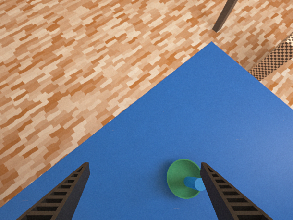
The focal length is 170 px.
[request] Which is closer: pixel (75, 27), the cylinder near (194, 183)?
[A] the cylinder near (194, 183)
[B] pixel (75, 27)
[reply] [A] the cylinder near (194, 183)
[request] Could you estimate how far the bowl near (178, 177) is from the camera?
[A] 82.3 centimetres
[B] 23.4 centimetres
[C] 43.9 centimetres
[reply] [C] 43.9 centimetres
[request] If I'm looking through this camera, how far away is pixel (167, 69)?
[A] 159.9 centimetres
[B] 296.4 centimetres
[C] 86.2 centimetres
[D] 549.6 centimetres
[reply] [A] 159.9 centimetres
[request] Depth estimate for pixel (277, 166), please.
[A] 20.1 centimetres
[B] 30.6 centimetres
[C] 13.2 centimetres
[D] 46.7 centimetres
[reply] [D] 46.7 centimetres
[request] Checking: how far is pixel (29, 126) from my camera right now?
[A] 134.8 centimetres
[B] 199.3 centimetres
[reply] [A] 134.8 centimetres
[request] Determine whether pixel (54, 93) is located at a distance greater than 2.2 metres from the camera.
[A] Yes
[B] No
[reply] [B] No
